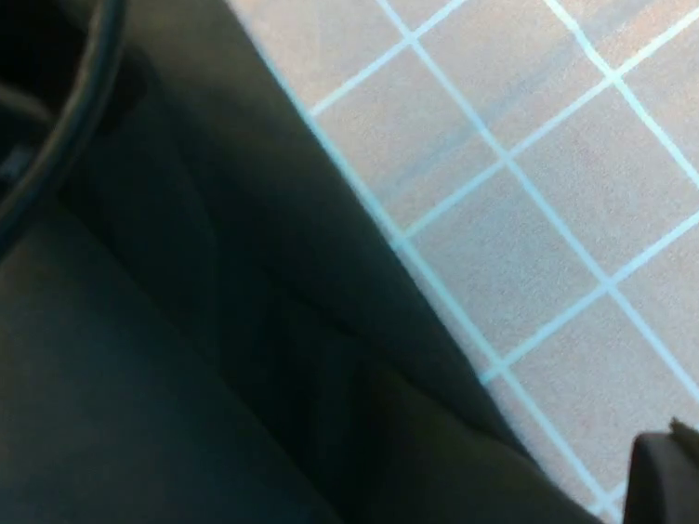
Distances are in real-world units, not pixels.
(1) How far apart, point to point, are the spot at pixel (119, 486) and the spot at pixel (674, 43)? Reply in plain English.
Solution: The Euclidean distance from the spot at pixel (119, 486) to the spot at pixel (674, 43) measures 7.8 inches.
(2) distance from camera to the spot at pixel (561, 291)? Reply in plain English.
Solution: The camera is separated from the spot at pixel (561, 291) by 9.6 inches.
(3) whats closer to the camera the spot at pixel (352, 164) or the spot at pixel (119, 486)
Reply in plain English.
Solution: Comparing the spot at pixel (352, 164) with the spot at pixel (119, 486), the nearer to the camera is the spot at pixel (119, 486).
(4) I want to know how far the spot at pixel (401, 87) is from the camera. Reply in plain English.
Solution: The spot at pixel (401, 87) appears at a camera distance of 10.0 inches.
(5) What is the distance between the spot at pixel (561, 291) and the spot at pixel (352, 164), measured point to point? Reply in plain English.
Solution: Going straight from the spot at pixel (561, 291) to the spot at pixel (352, 164) covers 2.9 inches.
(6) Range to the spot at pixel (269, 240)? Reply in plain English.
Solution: The camera sees the spot at pixel (269, 240) at a depth of 9.5 inches.
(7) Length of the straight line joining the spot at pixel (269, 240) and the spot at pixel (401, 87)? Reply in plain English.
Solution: The direct distance between the spot at pixel (269, 240) and the spot at pixel (401, 87) works out to 2.4 inches.
